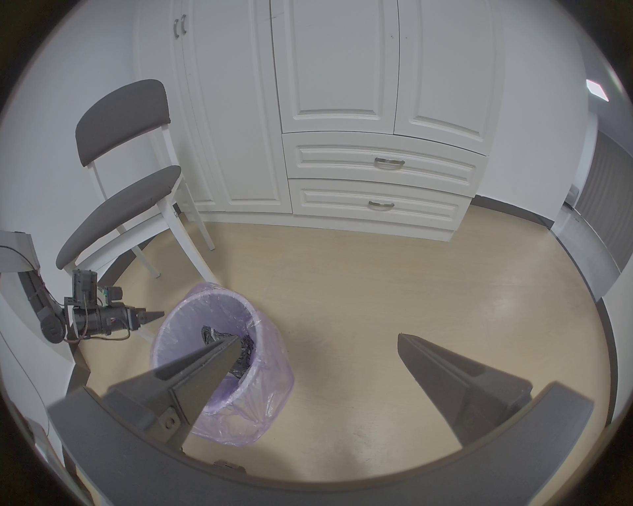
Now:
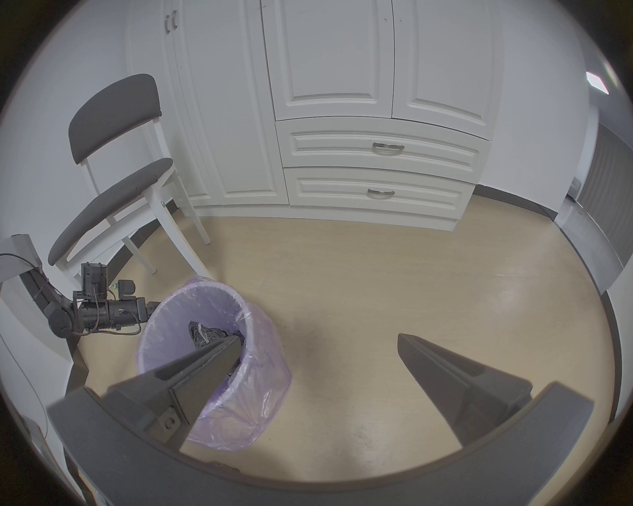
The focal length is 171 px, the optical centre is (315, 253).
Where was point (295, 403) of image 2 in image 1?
[298, 404]
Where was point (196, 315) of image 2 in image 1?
[209, 320]
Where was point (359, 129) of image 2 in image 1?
[362, 144]
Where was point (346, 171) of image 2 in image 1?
[348, 184]
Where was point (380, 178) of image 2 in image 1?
[381, 191]
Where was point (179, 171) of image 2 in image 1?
[186, 177]
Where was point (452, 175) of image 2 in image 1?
[450, 189]
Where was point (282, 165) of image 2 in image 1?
[287, 176]
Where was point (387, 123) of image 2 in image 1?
[389, 139]
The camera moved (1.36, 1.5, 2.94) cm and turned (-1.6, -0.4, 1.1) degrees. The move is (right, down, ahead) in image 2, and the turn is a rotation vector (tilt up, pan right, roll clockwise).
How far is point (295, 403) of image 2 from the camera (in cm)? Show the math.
Match in image 1: (298, 404)
Lens distortion: too large to triangulate
Estimated depth ~ 32.2 cm
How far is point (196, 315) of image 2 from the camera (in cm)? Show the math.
Match in image 1: (209, 320)
Lens distortion: too large to triangulate
Estimated depth ~ 29.6 cm
